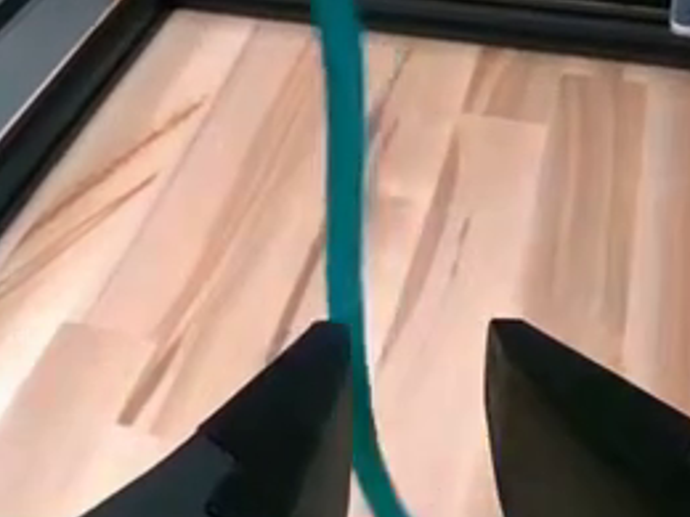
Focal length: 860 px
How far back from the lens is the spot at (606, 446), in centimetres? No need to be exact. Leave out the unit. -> 7
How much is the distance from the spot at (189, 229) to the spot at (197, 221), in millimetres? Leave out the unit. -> 6
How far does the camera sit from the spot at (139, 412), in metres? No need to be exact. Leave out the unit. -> 0.32
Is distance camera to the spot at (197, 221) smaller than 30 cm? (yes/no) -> no
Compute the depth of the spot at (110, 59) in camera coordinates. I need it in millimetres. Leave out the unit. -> 459
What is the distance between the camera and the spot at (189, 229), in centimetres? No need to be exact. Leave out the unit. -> 39
